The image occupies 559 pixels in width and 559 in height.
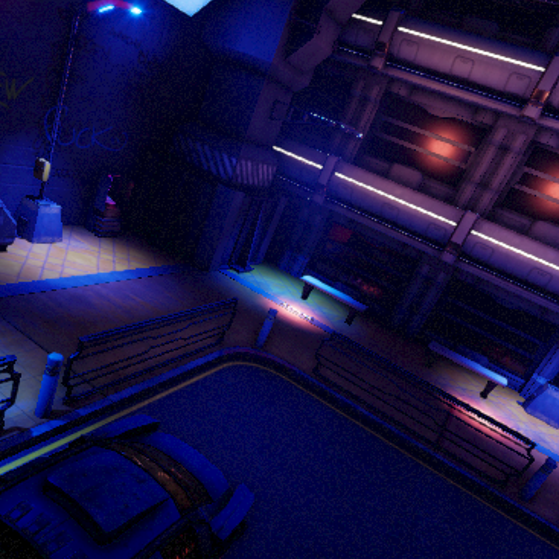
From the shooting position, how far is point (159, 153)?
17.1 metres

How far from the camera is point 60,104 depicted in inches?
491

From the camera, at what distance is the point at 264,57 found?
1547cm

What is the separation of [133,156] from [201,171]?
2352 millimetres

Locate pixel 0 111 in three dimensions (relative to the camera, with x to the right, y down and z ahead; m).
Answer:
(-6.87, -4.05, 11.88)

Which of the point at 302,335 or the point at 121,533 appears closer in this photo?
the point at 121,533

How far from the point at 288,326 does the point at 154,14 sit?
9883mm

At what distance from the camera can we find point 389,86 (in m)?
18.3

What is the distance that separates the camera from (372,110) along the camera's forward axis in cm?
1864

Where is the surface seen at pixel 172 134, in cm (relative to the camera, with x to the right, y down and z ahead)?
(-390, -506, 1787)

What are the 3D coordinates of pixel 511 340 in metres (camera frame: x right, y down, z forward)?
(7.89, 2.23, 17.63)

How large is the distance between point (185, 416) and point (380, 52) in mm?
14132

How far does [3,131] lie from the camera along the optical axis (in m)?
12.1

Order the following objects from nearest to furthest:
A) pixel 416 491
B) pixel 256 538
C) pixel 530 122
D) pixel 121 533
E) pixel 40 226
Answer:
pixel 121 533 → pixel 256 538 → pixel 416 491 → pixel 40 226 → pixel 530 122

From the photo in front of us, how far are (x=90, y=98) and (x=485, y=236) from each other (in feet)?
41.7

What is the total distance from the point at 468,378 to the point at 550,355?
274 cm

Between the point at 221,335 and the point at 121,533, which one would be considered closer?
the point at 121,533

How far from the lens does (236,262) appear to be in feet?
59.3

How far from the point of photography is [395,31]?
17171mm

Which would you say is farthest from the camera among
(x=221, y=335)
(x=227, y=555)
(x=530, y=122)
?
(x=530, y=122)

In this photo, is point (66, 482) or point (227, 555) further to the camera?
point (227, 555)

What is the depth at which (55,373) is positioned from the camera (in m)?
6.69

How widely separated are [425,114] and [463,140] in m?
1.59
